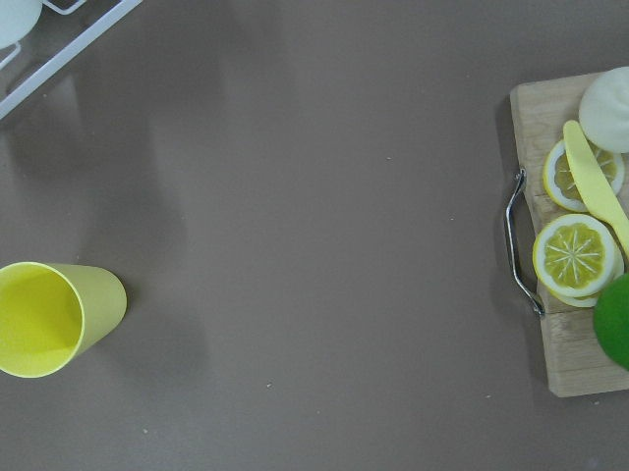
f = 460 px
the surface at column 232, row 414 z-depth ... 37.1 cm.
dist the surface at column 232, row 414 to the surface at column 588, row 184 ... 32.3 cm.
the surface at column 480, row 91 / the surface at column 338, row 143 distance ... 11.8 cm.
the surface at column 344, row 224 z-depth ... 36.5 cm.
